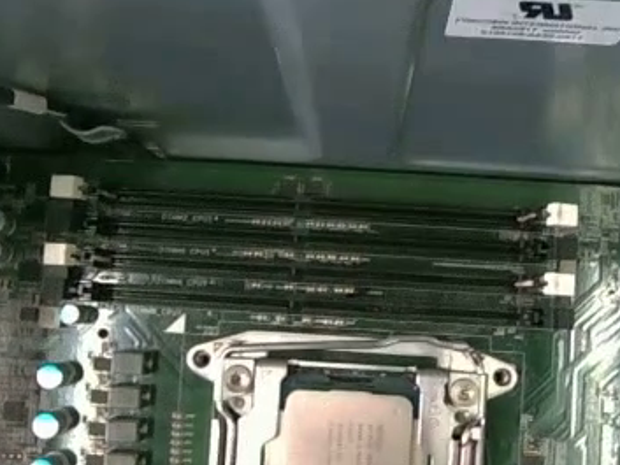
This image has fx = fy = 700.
As far as I can tell, the cpu at [343, 457] is 0.20 m from the camera.
Relative to the camera, point [158, 265] sits at a depth of 0.22 m.
Of the pair the case wall at [322, 25] and point [508, 367], the one farther out is point [508, 367].
The distance of the cpu at [343, 457] from the case wall at [322, 25] is about 0.13 m.
